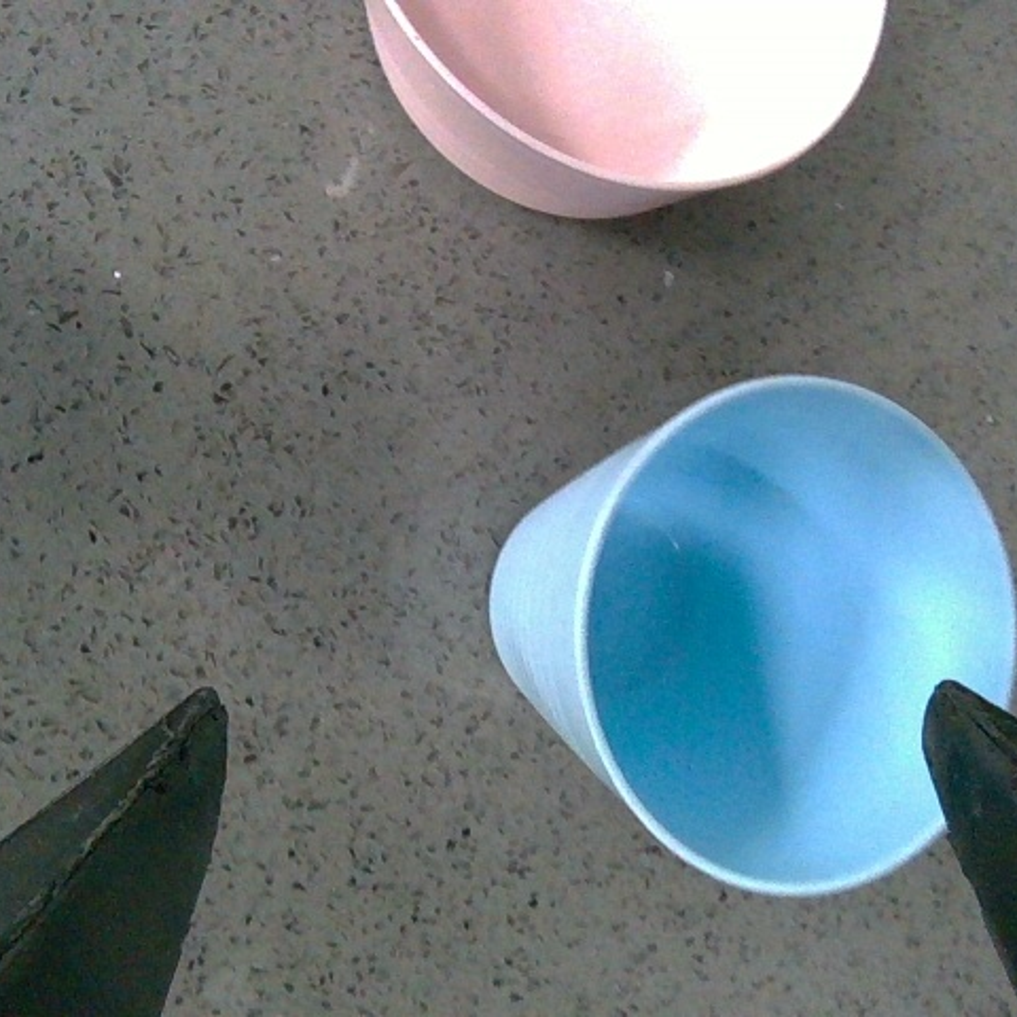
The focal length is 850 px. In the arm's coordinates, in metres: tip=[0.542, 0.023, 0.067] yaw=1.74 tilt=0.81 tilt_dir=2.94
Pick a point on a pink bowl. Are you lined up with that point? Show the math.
Pink bowl: at (579, 106)
Spot straight below the gripper: (389, 704)
Offset right in the picture ≈ 0.036 m
Offset up in the picture ≈ 0.143 m
Picture right, in the arm's axes = (cos(yaw), sin(yaw)) = (cos(1.74), sin(1.74)) = (-0.168, 0.986)
Picture up, in the arm's axes = (-sin(yaw), cos(yaw)) = (-0.986, -0.168)
Move = offset right × picture right + offset up × picture up = 0.036 × (-0.168, 0.986) + 0.143 × (-0.986, -0.168) = (-0.147, 0.011) m
Goal = tip + move = (0.542, 0.023) + (-0.147, 0.011) = (0.395, 0.034) m
Length of the move = √((-0.147)² + 0.011²) = 0.147 m
Lined up (within 0.02 m)? 0.147 ≥ 0.02, so no
